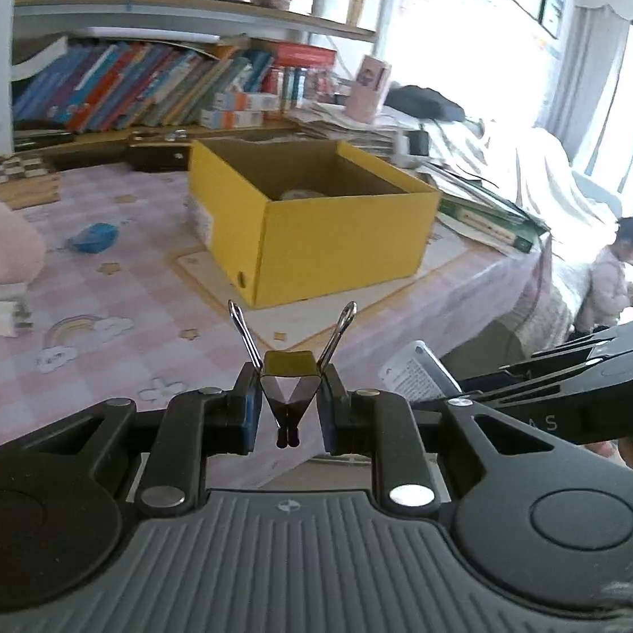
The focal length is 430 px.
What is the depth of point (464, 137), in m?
1.70
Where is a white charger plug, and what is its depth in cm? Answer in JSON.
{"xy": [5, 319], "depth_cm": 31.6}
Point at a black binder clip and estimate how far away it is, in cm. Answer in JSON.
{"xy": [289, 395], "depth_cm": 12.7}
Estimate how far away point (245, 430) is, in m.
0.09
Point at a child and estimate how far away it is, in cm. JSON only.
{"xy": [614, 271], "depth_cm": 136.6}
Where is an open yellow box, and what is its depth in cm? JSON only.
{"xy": [331, 231], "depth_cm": 41.7}
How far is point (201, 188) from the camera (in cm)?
50.6
